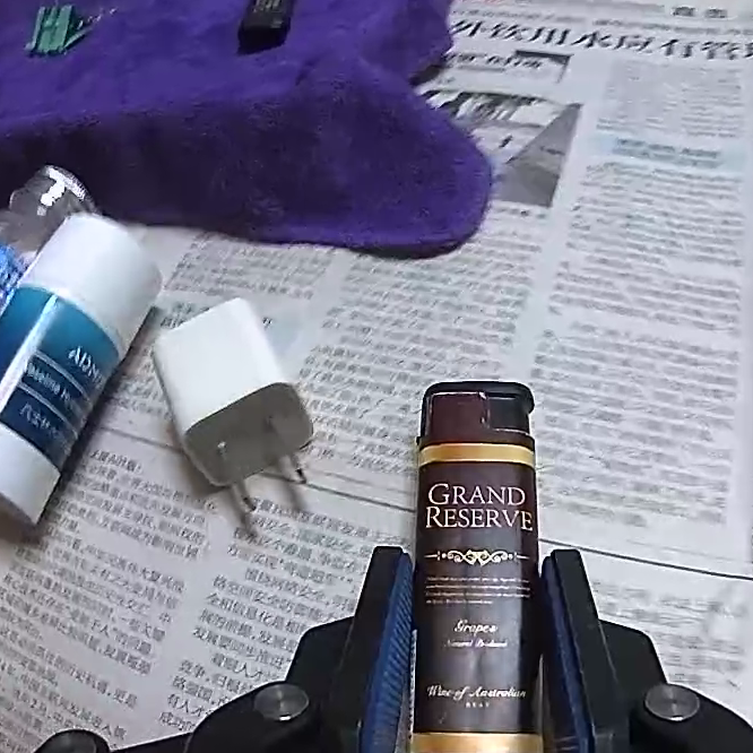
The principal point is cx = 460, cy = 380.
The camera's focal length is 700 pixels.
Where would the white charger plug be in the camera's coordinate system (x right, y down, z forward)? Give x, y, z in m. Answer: [-0.048, 0.003, 0.137]
